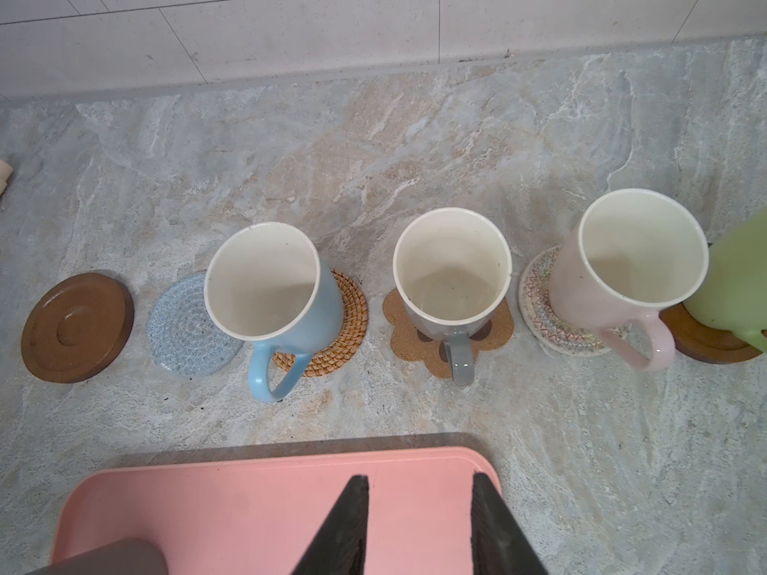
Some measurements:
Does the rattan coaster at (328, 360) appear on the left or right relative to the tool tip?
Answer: left
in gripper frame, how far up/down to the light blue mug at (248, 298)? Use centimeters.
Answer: The gripper should go 2.3 centimeters down.
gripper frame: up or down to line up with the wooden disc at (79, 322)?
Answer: Move the gripper down.
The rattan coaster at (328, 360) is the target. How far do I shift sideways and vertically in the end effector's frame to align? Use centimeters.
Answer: Shift 8.7 centimeters left and 9.9 centimeters down.
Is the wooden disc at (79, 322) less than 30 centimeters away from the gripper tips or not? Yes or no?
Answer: no
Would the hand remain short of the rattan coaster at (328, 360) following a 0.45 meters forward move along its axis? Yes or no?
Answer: no
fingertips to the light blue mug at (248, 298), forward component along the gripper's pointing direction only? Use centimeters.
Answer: I'd say 17.1 centimeters.
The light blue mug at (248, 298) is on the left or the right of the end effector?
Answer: That's left.
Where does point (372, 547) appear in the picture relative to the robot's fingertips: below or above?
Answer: Point (372, 547) appears below the robot's fingertips in the picture.
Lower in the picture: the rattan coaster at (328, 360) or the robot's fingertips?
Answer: The robot's fingertips are lower in the picture.
